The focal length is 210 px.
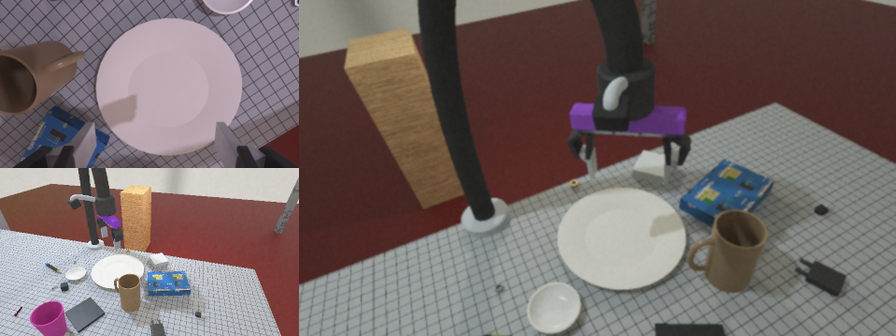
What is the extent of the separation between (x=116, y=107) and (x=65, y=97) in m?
0.09

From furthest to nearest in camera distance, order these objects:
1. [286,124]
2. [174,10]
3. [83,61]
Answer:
1. [286,124]
2. [83,61]
3. [174,10]

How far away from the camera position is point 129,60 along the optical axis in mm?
320

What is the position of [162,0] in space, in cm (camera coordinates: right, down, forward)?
(1.8, -12.1, 30.0)

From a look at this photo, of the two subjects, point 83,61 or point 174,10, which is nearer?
point 174,10

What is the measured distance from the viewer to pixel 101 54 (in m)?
0.33

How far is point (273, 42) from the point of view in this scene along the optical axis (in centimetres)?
31.3

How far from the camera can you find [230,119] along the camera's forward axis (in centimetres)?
33.7

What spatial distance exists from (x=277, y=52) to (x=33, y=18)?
0.38 meters

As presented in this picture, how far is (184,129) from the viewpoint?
0.36 meters

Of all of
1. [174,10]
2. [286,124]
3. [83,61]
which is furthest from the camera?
[286,124]

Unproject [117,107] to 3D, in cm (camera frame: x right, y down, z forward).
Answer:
(-5.3, 4.0, 34.3)

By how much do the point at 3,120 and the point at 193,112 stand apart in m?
0.33

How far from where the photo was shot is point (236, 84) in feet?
1.05

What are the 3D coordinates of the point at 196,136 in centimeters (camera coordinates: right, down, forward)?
(8.1, 9.0, 35.3)

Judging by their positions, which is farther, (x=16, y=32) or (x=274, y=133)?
(x=274, y=133)

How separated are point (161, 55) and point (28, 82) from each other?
0.662 ft

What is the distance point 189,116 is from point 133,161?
0.14 m

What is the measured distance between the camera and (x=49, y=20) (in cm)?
31.5

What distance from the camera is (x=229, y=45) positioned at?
317 mm

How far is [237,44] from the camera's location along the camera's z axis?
12.42 inches

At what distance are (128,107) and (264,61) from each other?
228mm

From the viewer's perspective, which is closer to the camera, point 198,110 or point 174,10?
point 174,10
